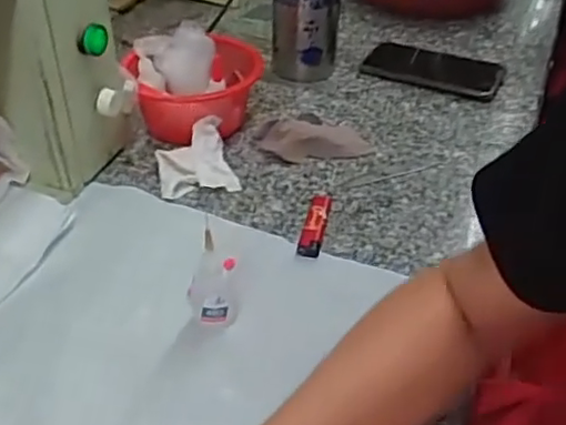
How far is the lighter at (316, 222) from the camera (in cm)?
61.2
